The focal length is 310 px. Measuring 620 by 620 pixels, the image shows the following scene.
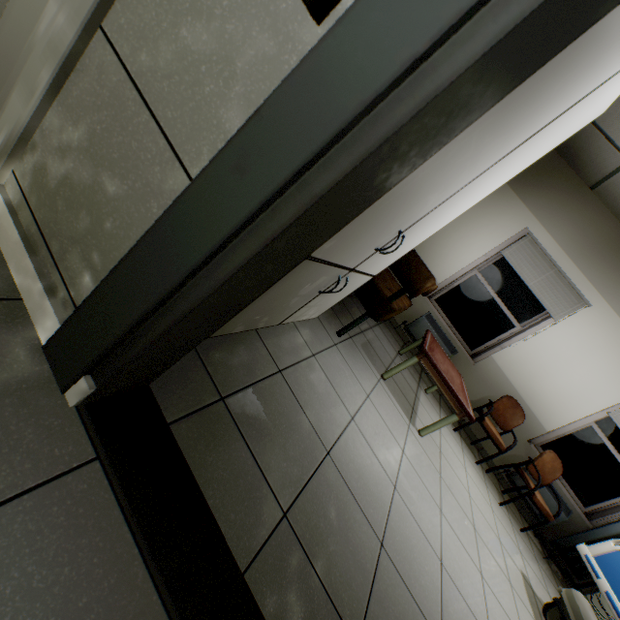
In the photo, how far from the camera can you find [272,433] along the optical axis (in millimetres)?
1390

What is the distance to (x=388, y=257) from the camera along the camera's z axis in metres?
1.86

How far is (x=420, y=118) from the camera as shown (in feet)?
1.66

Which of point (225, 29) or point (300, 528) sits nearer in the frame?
point (225, 29)

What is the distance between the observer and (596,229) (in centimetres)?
429

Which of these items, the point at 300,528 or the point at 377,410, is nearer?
the point at 300,528

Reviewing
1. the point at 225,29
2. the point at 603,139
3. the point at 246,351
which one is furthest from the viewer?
the point at 603,139

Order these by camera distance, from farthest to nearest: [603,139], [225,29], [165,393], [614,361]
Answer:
1. [614,361]
2. [603,139]
3. [165,393]
4. [225,29]

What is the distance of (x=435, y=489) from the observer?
2.55 metres

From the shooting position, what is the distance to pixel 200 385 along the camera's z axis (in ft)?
4.00

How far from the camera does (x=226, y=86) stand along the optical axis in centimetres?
62

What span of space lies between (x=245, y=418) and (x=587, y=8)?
1435 millimetres

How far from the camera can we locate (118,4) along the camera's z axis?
0.72m

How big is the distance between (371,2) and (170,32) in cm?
45

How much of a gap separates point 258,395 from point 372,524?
90 cm

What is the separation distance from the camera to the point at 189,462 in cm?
100

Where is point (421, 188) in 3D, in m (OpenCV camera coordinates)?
(0.40, -0.43, 1.10)

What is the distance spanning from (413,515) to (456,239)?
13.8ft

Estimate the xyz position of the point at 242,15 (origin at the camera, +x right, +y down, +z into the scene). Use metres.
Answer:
(-0.13, -0.56, 0.60)

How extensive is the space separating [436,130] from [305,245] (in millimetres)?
334

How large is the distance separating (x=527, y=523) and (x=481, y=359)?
2.56m

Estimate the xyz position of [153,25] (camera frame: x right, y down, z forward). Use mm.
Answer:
(-344, -626, 682)

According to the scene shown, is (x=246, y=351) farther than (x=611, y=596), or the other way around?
(x=611, y=596)
